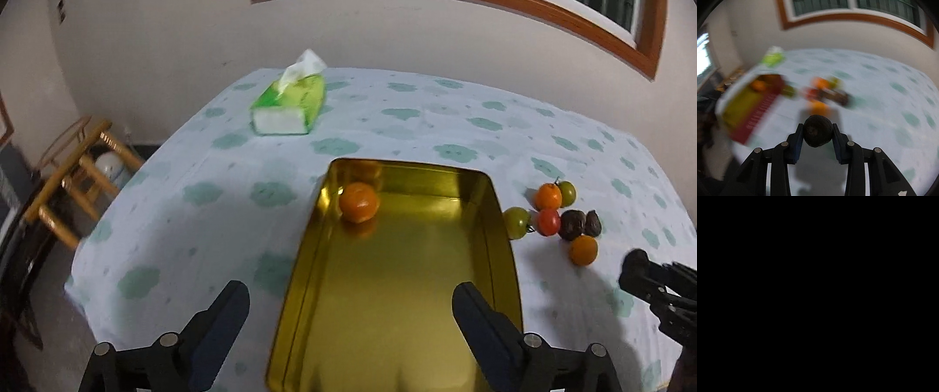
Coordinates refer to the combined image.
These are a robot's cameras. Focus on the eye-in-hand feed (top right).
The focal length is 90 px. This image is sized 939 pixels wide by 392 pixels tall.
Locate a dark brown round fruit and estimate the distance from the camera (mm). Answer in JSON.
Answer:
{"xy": [817, 130], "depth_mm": 102}

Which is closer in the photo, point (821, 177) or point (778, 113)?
point (821, 177)

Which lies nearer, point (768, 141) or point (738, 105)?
point (768, 141)

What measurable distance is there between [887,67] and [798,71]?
40.2cm

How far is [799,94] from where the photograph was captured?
0.26 meters

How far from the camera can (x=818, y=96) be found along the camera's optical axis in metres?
0.21

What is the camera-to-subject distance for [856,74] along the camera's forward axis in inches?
11.38

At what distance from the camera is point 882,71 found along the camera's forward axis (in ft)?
0.95

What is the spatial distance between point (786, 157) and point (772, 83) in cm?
22.0

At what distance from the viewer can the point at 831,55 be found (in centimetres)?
44.7

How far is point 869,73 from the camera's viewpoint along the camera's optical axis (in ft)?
0.94

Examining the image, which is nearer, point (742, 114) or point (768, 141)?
point (768, 141)

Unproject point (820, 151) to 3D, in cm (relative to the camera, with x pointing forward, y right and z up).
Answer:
(14.6, 0.7, -8.6)

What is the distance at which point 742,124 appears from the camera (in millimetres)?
159

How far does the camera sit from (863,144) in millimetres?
140

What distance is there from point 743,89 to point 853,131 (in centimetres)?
39.8

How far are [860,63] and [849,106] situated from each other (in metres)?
0.25

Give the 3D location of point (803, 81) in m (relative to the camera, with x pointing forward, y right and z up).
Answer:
(0.299, -0.044, 0.068)
